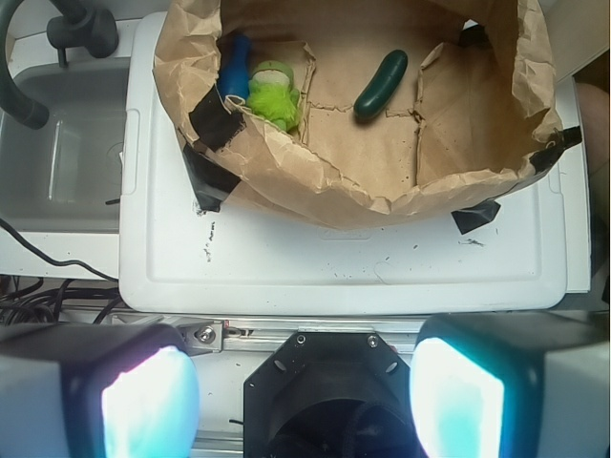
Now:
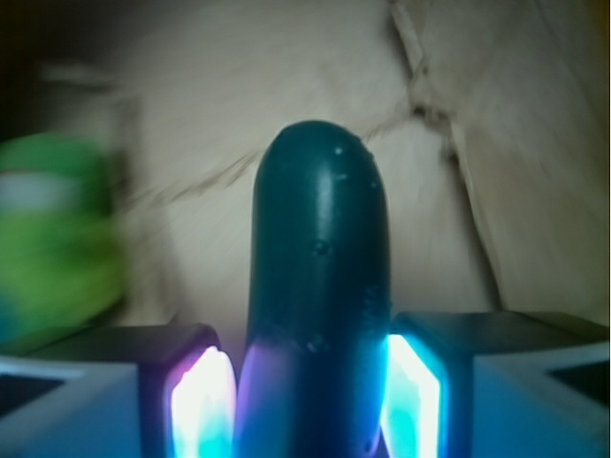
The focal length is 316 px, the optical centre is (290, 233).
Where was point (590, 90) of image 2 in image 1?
[475, 128]
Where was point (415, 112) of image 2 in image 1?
[412, 113]
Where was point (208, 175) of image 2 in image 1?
[331, 105]
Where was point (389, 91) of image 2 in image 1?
[406, 102]
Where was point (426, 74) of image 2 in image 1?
[420, 102]
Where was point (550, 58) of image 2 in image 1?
[465, 113]
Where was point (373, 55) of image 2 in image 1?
[405, 88]
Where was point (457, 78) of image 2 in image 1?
[430, 107]
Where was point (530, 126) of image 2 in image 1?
[448, 132]
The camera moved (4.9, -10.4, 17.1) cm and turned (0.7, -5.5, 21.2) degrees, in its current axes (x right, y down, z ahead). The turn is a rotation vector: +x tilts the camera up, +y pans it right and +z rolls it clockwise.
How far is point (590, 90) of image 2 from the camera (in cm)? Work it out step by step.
Match in image 1: (475, 128)
Lens distortion: too large to triangulate
Depth by eye ≈ 9.0 cm
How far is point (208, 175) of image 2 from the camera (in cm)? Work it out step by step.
Match in image 1: (331, 105)
Lens distortion: small
Corrected for the turn = (331, 105) rotated by (-0.7, 5.5, -21.2) degrees = (312, 96)
Shift in x = 312 - 208 = 104 px
Pixels from centre = 312 - 290 = 22 px
Depth = (focal length · move right - pixels from centre · move ahead) / shift = (316 · 4.9 - 22 · 17.1) / 104 = (1548.4 - 376.2) / 104 = 1172.2 / 104 = 11.3 cm
